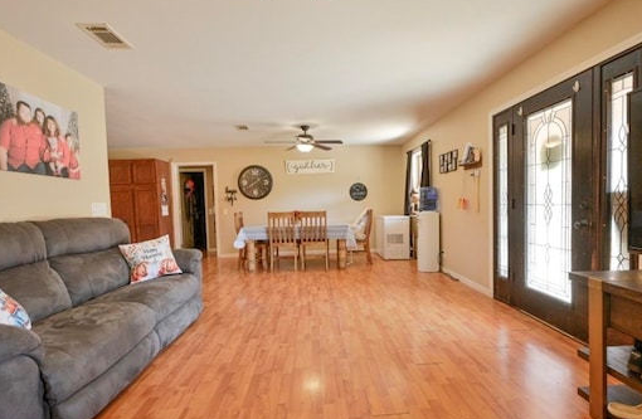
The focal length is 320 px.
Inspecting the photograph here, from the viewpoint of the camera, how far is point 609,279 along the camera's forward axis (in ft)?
4.75

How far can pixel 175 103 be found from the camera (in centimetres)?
395

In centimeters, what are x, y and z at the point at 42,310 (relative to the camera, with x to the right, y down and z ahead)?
(-165, 60, 195)

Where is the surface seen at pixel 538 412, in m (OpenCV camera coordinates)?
(1.12, 1.04, 1.60)

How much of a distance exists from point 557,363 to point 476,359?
1.65 feet

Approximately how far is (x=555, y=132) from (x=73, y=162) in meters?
4.23

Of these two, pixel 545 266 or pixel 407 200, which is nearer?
pixel 545 266

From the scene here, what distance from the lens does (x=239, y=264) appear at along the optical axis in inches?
218

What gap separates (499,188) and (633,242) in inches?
75.2

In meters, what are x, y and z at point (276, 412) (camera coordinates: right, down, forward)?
(-0.23, 1.07, 1.69)

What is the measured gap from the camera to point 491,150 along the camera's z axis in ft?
11.3

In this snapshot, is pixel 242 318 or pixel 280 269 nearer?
pixel 242 318

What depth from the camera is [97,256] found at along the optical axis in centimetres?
264

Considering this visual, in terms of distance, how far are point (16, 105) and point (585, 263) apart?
14.2ft

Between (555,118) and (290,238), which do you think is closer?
(555,118)

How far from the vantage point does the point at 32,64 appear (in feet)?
8.54

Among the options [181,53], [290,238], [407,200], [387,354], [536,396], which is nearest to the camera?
[536,396]

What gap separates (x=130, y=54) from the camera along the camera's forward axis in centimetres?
270

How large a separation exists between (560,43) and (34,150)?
13.8 feet

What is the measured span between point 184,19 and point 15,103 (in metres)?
1.44

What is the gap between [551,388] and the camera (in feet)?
5.89

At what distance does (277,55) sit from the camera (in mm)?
2748

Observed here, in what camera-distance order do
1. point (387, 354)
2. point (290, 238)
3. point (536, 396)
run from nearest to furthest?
point (536, 396) < point (387, 354) < point (290, 238)
